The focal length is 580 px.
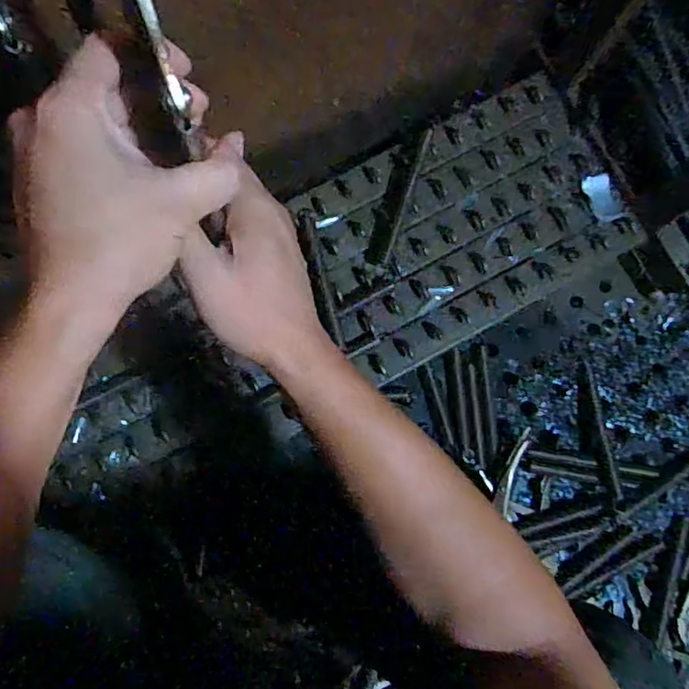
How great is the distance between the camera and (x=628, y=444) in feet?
2.867

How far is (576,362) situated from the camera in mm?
884

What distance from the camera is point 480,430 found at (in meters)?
0.847

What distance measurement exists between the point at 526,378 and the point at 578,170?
0.994ft

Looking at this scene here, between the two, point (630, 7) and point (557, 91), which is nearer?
point (630, 7)

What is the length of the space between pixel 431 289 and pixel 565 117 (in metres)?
0.313

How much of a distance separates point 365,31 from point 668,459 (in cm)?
73.5

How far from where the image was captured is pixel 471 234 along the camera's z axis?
84.2 cm

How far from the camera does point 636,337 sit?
0.902 metres

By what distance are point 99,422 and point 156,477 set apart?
10.3 centimetres

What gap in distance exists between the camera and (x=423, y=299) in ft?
2.674

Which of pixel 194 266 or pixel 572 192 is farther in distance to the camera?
pixel 572 192

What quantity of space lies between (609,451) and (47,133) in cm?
83.4

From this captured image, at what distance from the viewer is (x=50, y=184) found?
0.259 m

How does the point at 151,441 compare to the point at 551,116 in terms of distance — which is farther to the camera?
the point at 551,116

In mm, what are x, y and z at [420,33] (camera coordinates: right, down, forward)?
(100, -412, 817)

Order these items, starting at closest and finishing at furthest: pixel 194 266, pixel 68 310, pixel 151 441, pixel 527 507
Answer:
1. pixel 68 310
2. pixel 194 266
3. pixel 151 441
4. pixel 527 507

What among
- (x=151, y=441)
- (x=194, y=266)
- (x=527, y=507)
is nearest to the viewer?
(x=194, y=266)

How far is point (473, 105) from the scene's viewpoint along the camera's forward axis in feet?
2.831

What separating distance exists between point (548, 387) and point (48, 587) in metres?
0.700

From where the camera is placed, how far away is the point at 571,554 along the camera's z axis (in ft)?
2.739

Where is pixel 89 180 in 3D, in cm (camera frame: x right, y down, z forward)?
(-11.6, -7.4, 26.5)

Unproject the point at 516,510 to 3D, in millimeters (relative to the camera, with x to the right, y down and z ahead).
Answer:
(242, 235, 821)
